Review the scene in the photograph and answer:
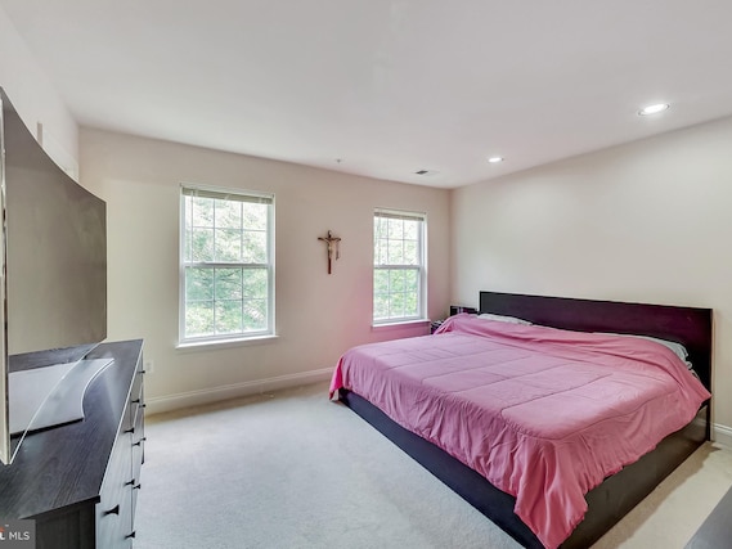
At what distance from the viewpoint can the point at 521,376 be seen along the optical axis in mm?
2439

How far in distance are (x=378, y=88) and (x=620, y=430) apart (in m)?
2.39

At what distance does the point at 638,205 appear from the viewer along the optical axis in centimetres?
307

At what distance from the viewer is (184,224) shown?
10.5ft

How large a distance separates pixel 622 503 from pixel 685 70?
242 cm

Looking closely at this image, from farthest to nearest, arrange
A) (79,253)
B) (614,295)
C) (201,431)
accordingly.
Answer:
1. (614,295)
2. (201,431)
3. (79,253)

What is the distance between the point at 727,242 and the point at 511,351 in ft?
5.75

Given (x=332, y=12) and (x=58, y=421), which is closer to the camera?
(x=58, y=421)

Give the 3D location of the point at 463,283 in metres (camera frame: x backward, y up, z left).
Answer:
(-4.81, -0.12, -1.36)

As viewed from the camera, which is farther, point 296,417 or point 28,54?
point 296,417

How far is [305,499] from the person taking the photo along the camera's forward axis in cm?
196

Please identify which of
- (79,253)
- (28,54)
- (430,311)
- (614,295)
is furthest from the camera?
(430,311)

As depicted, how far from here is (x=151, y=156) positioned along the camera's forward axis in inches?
118

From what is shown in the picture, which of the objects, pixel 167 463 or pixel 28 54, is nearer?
pixel 28 54

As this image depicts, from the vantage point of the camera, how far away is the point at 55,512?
2.37ft

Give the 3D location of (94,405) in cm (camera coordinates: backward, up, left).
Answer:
(-127, -50, 104)

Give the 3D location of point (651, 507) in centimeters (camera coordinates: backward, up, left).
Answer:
(-194, -129, -158)

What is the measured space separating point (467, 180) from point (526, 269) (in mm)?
1367

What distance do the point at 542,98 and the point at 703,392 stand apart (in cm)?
243

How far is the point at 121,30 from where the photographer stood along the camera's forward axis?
162cm

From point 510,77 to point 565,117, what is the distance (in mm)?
830

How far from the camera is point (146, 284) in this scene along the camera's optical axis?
2988mm

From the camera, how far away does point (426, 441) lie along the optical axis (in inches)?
87.9
